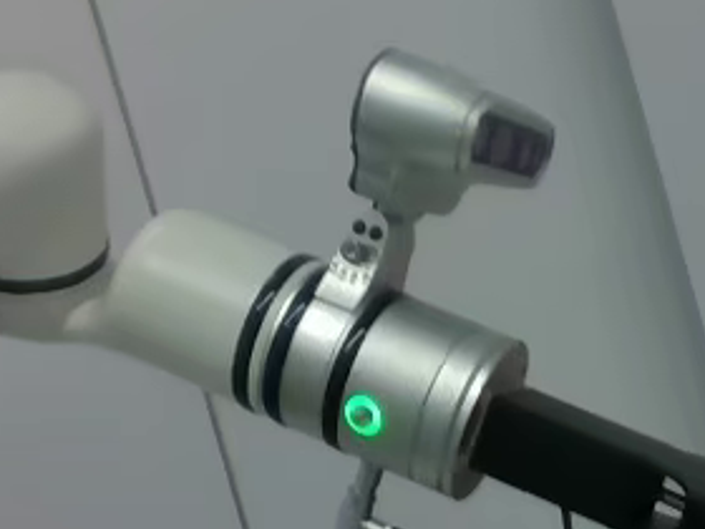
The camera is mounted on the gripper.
Input: the depth at point (11, 477)? Roughly is fine. Answer in a sentence.
Output: From the viewpoint of this photo, point (11, 477) is 85 cm away.
Input: Check if point (104, 11) is closer to camera than point (18, 117).
Output: No.
Input: Give me the range from the camera to point (610, 56). Roughly is fine. Answer in a sentence.
Output: The camera's distance to point (610, 56) comes out to 102 cm.
Input: 210 cm — is point (434, 233) closer than that to the camera?
Output: Yes.
Input: 80 cm — is point (633, 102) closer than that to the camera?
Output: No.
Input: is point (18, 258) closer than 30 cm to the camera
Output: No.
Input: Work out how far point (18, 117) is from point (18, 258). Roughly is fine. Answer in a sentence.
Output: In the real scene, point (18, 117) and point (18, 258) are separated by 5 cm, point to point.
